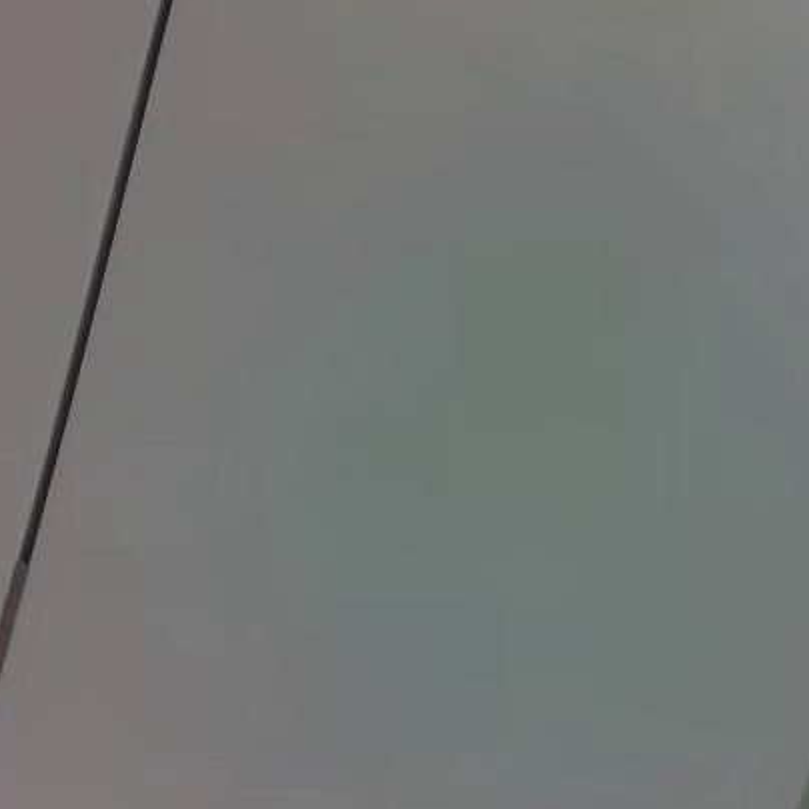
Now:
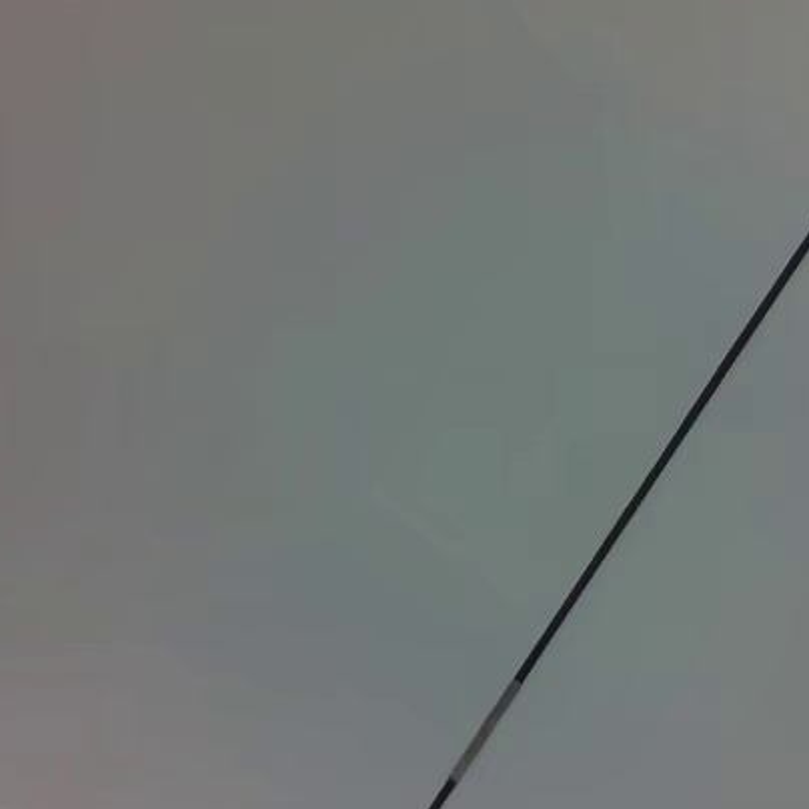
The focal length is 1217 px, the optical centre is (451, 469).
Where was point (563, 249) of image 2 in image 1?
out of view
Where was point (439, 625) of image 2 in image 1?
out of view
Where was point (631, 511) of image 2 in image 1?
[83, 344]
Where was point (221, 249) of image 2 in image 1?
out of view
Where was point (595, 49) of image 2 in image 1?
out of view
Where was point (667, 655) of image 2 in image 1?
[172, 477]
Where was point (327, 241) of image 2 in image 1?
out of view
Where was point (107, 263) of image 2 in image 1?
out of view
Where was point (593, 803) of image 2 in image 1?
[147, 650]
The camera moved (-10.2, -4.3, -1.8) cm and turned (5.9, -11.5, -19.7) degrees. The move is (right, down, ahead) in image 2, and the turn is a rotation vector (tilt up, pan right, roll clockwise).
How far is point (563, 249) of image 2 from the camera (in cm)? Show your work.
In image 1: out of view, so can't triangulate
Depth ≈ 50.8 cm
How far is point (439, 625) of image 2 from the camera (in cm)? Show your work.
In image 1: out of view, so can't triangulate
Depth ≈ 49.0 cm
